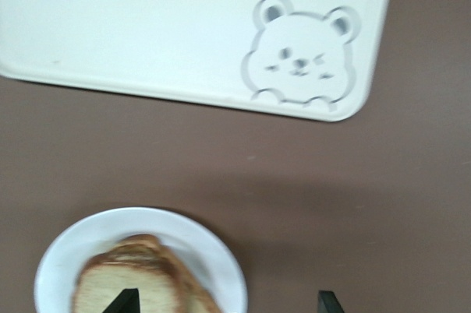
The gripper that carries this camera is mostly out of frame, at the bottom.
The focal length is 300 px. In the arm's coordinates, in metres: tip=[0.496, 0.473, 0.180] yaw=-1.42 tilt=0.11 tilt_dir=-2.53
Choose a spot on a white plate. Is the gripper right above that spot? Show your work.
White plate: pixel (90, 237)
Spot straight below the gripper: (232, 205)
Gap right in the picture ≈ -0.148 m
Gap up in the picture ≈ -0.022 m
Picture right, in the arm's axes = (cos(yaw), sin(yaw)) = (cos(-1.42), sin(-1.42)) = (0.150, -0.989)
Picture up, in the arm's axes = (-sin(yaw), cos(yaw)) = (0.989, 0.150)
Move = gap right × picture right + gap up × picture up = -0.148 × (0.150, -0.989) + (-0.022) × (0.989, 0.150) = (-0.044, 0.143) m
Target = tip + move = (0.496, 0.473) + (-0.044, 0.143) = (0.452, 0.616) m
Length of the move = √((-0.044)² + 0.143²) = 0.150 m
Lined up (within 0.02 m)? 0.150 ≥ 0.02, so no
